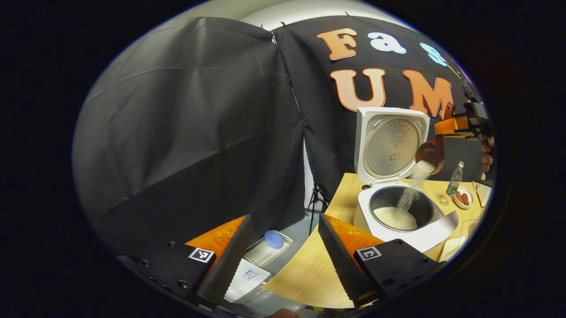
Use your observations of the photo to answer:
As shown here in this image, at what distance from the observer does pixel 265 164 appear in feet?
2.449

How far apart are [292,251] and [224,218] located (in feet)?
2.802

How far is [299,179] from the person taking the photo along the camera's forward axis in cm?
115.8

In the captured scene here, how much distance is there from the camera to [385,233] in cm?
20.8

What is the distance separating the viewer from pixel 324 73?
0.758 meters

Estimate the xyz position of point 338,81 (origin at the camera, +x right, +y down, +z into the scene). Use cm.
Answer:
(35.6, -58.6, 72.3)

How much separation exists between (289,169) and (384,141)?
68.5 cm

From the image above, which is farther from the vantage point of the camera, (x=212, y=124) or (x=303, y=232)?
(x=303, y=232)

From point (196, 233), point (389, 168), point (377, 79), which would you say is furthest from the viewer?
point (377, 79)

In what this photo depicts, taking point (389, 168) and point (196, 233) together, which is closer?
point (389, 168)

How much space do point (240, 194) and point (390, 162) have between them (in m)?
0.614

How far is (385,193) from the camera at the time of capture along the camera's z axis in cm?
34.8

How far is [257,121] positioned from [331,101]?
544 mm

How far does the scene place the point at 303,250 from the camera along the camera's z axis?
35.3 cm

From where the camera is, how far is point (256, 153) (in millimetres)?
678

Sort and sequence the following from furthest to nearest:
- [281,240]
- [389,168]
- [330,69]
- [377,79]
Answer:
[281,240], [330,69], [377,79], [389,168]

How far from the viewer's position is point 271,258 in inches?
36.26

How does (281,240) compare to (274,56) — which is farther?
(281,240)

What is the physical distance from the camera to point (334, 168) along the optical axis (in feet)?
3.485

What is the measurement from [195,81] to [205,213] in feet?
1.949

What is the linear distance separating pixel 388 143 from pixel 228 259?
1.365 ft

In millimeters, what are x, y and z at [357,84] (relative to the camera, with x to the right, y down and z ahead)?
(452, -529, 653)

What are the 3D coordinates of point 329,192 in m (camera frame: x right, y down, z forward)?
(0.408, 0.313, 1.165)
